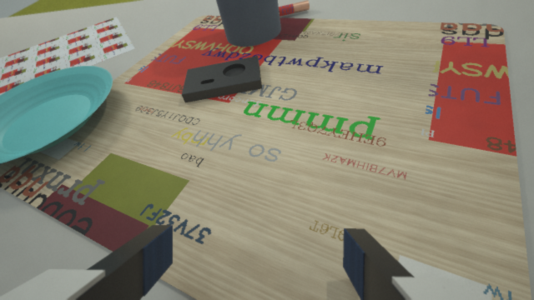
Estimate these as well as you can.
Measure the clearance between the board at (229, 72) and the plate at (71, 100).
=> 8.7cm
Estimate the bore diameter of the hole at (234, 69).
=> 2.9cm
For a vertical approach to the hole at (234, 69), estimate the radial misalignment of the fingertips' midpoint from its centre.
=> 23.7cm
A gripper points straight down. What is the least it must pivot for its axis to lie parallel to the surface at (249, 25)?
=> 0 deg
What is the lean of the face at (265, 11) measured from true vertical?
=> 0 deg
